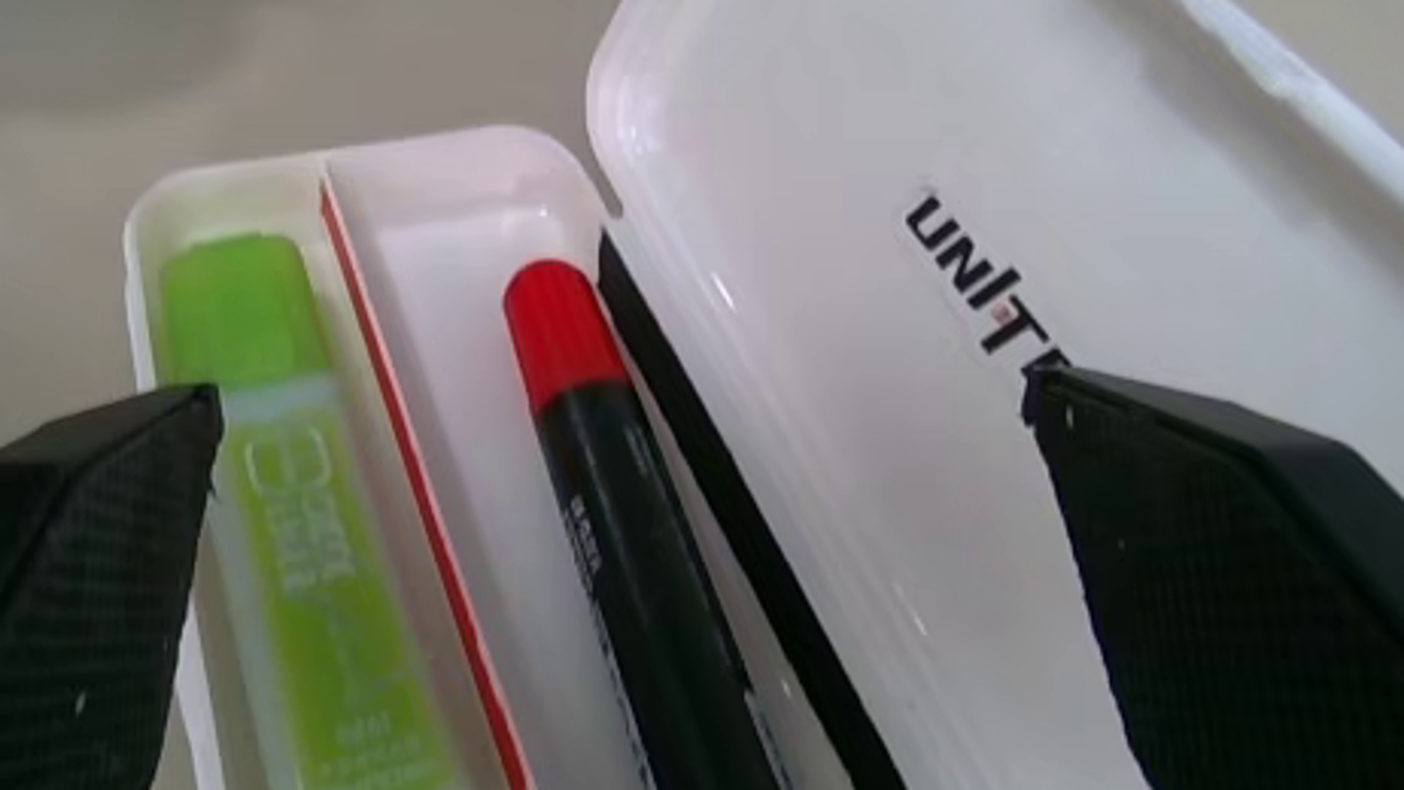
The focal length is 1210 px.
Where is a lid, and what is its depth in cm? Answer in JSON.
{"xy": [241, 311], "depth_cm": 20.8}
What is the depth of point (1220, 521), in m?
0.07
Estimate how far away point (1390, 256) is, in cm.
11.0
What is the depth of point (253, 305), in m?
0.21
